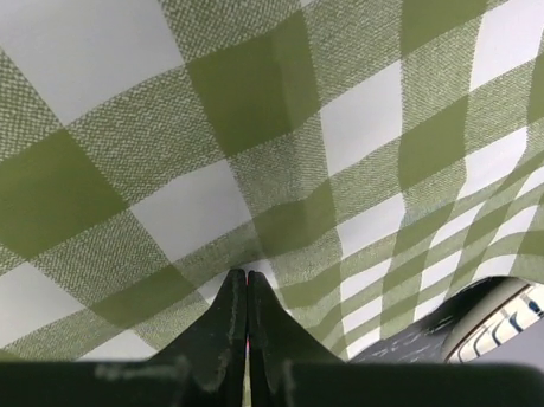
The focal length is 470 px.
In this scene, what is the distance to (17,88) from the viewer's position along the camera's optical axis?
7.2cm

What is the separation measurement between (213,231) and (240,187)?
16 mm

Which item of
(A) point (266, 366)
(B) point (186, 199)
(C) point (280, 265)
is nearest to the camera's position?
(A) point (266, 366)

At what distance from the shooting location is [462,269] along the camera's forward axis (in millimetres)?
267

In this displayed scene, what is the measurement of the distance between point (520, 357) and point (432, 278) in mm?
409

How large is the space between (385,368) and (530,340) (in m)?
0.650

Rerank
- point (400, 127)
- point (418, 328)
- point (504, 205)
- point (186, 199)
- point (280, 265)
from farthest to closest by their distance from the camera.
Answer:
point (418, 328) > point (504, 205) > point (280, 265) > point (400, 127) > point (186, 199)

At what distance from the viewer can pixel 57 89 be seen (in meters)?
0.075

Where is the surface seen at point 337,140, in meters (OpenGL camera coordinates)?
(0.017, 0.016, -0.121)

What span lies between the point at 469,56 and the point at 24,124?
10.6 cm

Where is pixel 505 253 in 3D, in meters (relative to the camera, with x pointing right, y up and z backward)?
(0.140, -0.030, -0.282)

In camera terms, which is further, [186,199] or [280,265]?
[280,265]

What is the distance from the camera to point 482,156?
0.162 metres

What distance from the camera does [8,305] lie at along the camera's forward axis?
104 millimetres

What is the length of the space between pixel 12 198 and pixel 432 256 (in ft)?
0.616

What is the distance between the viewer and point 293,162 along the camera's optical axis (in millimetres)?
119

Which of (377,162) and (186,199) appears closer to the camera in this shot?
(186,199)

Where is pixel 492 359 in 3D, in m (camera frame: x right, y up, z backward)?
(0.265, -0.188, -0.560)

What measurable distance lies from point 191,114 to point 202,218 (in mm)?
33

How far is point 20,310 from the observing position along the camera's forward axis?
107mm

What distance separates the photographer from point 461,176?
166 mm

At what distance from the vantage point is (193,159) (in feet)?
0.331

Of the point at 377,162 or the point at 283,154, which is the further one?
the point at 377,162
